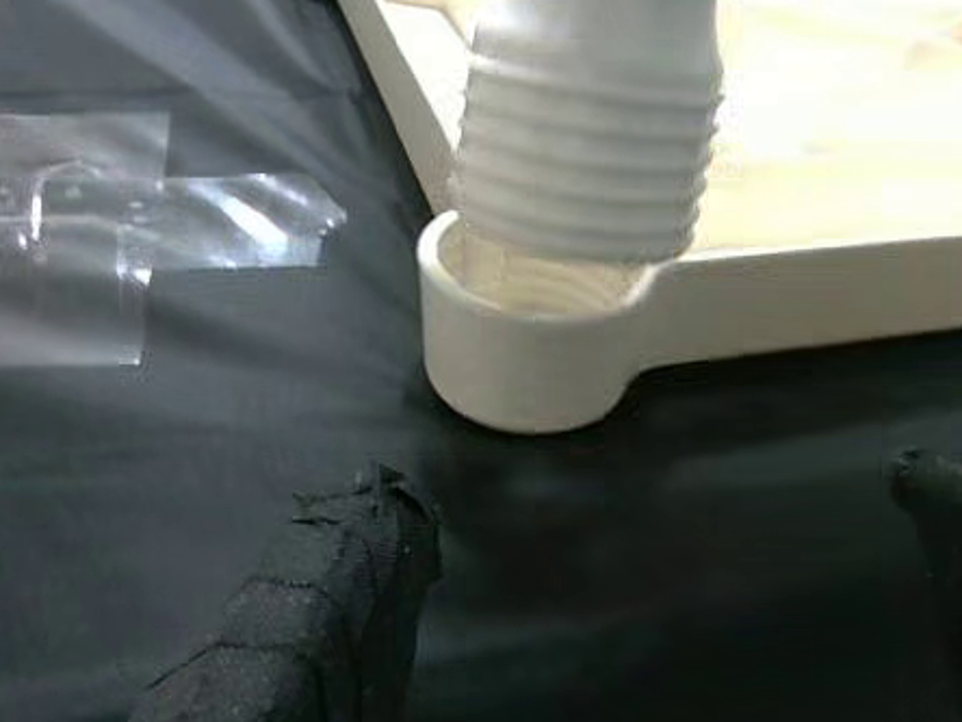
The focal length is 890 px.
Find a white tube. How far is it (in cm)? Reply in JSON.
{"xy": [592, 94], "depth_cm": 15.6}
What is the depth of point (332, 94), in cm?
32.2
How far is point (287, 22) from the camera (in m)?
0.366
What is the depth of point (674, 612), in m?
0.180
